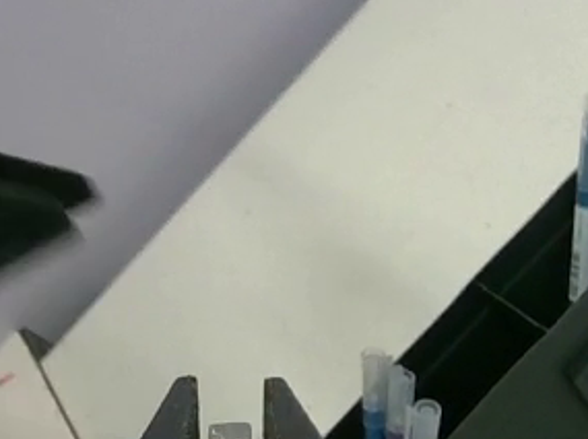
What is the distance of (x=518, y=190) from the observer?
1.778ft

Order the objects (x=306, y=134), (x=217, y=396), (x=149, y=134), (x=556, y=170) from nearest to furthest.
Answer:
(x=556, y=170)
(x=217, y=396)
(x=306, y=134)
(x=149, y=134)

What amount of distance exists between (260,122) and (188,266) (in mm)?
155

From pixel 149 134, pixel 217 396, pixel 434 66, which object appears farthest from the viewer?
pixel 149 134

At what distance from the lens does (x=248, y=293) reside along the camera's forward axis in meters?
0.63

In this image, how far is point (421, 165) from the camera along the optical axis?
1.986ft

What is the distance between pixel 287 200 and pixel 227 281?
82 mm

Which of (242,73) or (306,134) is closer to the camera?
(306,134)

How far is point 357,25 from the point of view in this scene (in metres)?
0.76

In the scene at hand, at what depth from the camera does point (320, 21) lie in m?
0.80

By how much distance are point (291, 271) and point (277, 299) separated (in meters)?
0.03

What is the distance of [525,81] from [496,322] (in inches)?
9.83

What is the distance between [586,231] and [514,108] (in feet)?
0.69

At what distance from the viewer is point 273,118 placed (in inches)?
29.39

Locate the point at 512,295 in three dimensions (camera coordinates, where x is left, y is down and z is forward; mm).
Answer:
(-108, 38, 409)

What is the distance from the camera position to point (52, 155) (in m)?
0.71

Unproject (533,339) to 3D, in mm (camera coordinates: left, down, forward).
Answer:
(-112, 57, 386)

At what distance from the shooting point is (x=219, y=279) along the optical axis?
2.159 ft

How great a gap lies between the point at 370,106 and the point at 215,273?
7.34 inches

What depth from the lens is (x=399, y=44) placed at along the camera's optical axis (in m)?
0.70

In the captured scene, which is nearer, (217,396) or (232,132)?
(217,396)

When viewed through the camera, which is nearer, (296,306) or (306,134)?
(296,306)

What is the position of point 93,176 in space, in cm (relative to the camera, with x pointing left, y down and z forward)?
(18.3, -3.9, 73.8)
